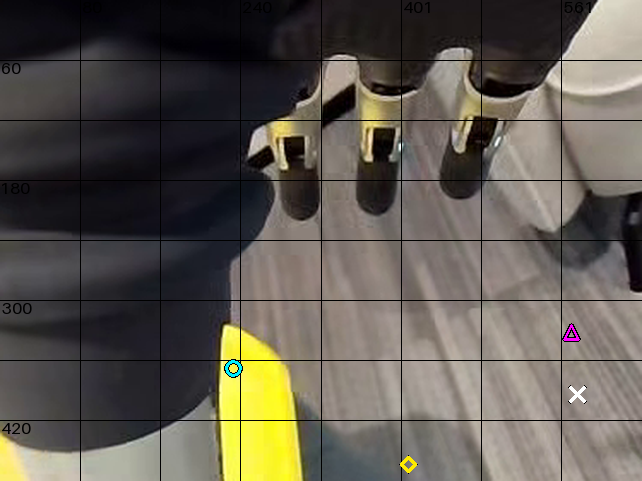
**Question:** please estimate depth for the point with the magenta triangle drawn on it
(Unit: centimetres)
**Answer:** Looks like 64.3 cm.

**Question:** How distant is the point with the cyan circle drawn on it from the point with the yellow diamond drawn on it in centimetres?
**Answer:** About 42.7 cm apart.

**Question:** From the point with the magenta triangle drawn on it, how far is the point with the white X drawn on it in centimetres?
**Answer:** It comes to 8.2 cm.

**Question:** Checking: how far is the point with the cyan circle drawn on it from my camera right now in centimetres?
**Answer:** 32.0 cm from the camera.

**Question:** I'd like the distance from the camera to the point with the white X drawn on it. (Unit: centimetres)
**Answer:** The depth is 59.3 cm.

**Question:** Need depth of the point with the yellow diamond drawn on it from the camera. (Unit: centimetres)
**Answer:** Somewhere near 65.0 cm.

